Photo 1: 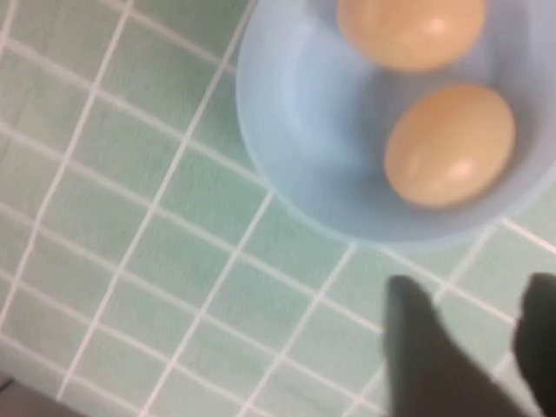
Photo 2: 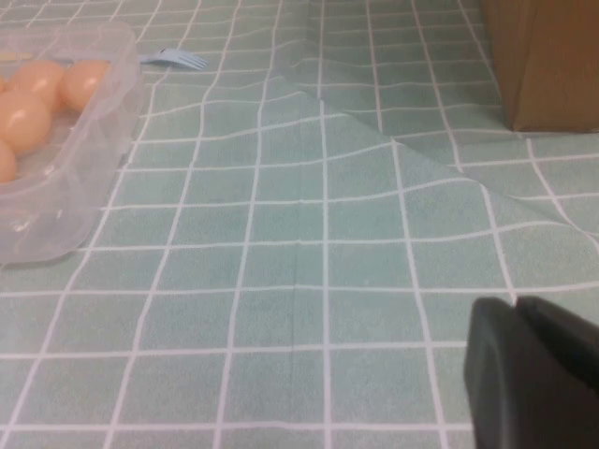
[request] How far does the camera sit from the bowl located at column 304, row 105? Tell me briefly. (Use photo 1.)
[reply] Maybe 0.233 metres.
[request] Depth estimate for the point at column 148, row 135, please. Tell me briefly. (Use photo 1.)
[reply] Estimated at 0.254 metres.
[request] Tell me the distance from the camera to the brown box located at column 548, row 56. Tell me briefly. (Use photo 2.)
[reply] The depth is 0.366 metres.
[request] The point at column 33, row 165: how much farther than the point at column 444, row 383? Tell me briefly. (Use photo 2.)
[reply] by 0.164 metres
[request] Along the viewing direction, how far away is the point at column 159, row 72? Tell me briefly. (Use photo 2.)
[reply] Close to 0.523 metres.
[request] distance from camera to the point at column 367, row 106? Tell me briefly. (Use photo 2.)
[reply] It's about 0.454 metres away.
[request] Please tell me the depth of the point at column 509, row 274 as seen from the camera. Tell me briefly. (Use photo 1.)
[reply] About 0.251 metres.
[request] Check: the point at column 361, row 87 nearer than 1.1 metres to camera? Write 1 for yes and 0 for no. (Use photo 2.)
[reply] 1
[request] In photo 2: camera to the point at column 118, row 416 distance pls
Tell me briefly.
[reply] It's roughly 0.257 metres from the lens.
